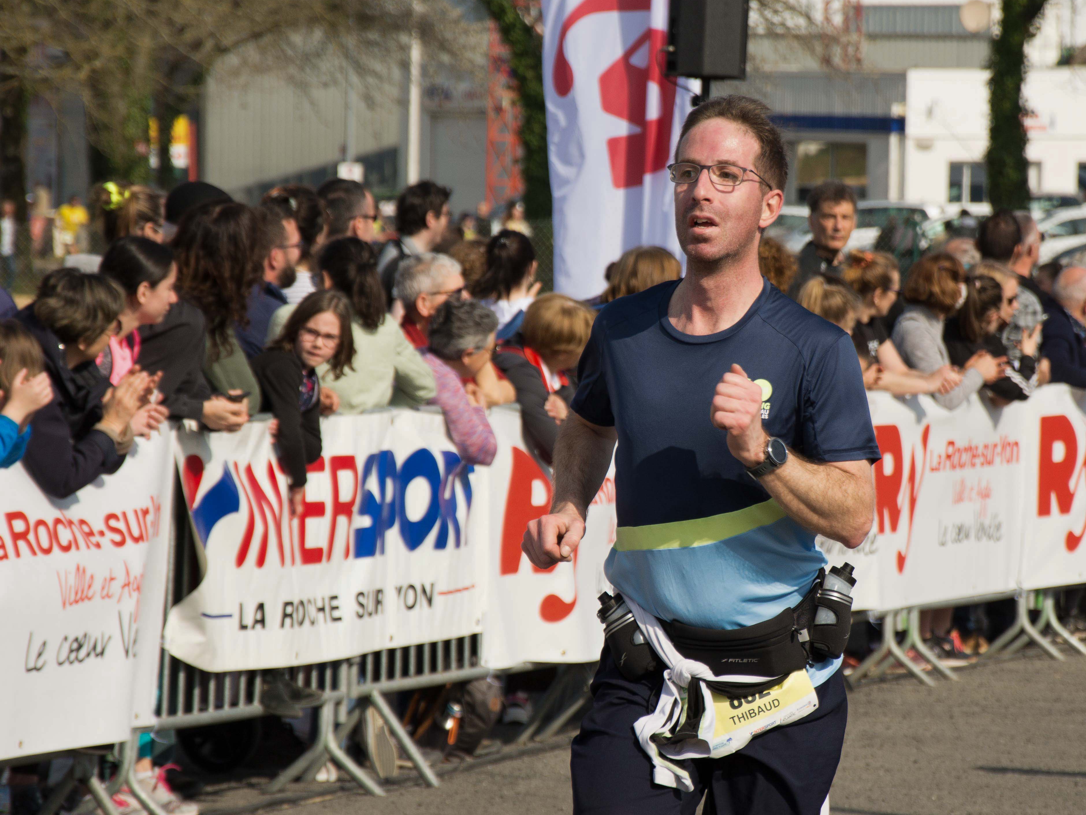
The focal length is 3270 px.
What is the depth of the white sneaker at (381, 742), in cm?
1228.9
